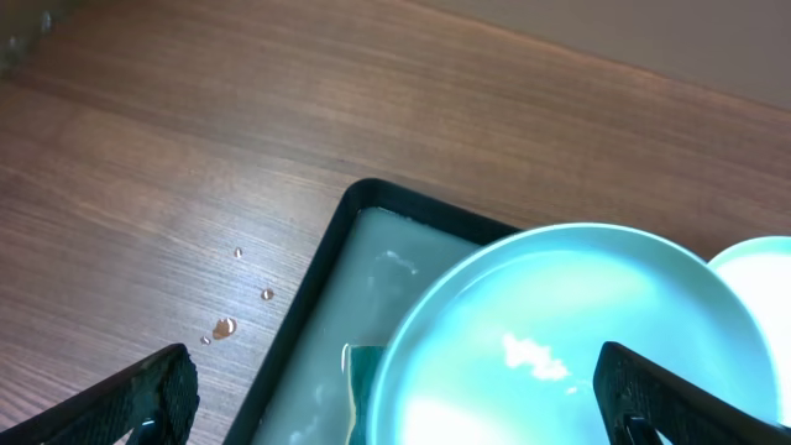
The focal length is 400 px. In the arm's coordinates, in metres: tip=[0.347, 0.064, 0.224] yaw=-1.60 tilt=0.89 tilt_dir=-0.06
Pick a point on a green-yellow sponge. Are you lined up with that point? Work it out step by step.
Green-yellow sponge: at (360, 386)
Going straight down, the gripper lands at: (383, 395)
Error right in the picture ≈ -0.018 m
Error up in the picture ≈ 0.005 m
Picture right, in the arm's axes = (cos(yaw), sin(yaw)) = (cos(-1.60), sin(-1.60)) = (-0.029, -1.000)
Picture up, in the arm's axes = (-sin(yaw), cos(yaw)) = (1.000, -0.029)
Move = error right × picture right + error up × picture up = -0.018 × (-0.029, -1.000) + 0.005 × (1.000, -0.029) = (0.006, 0.018) m
New position = tip + move = (0.347, 0.064) + (0.006, 0.018) = (0.353, 0.082) m
Distance to move = √(0.006² + 0.018²) = 0.019 m
Lined up (within 0.02 m)? 0.019 < 0.02, so yes
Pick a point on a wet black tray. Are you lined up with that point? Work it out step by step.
Wet black tray: at (324, 265)
Going straight down, the gripper lands at: (383, 395)
Error right in the picture ≈ -0.051 m
Error up in the picture ≈ 0.099 m
Picture right, in the arm's axes = (cos(yaw), sin(yaw)) = (cos(-1.60), sin(-1.60)) = (-0.029, -1.000)
Picture up, in the arm's axes = (-sin(yaw), cos(yaw)) = (1.000, -0.029)
Move = error right × picture right + error up × picture up = -0.051 × (-0.029, -1.000) + 0.099 × (1.000, -0.029) = (0.100, 0.048) m
New position = tip + move = (0.347, 0.064) + (0.100, 0.048) = (0.447, 0.112) m
Distance to move = √(0.100² + 0.048²) = 0.111 m
Lined up (within 0.02 m)? 0.111 ≥ 0.02, so no
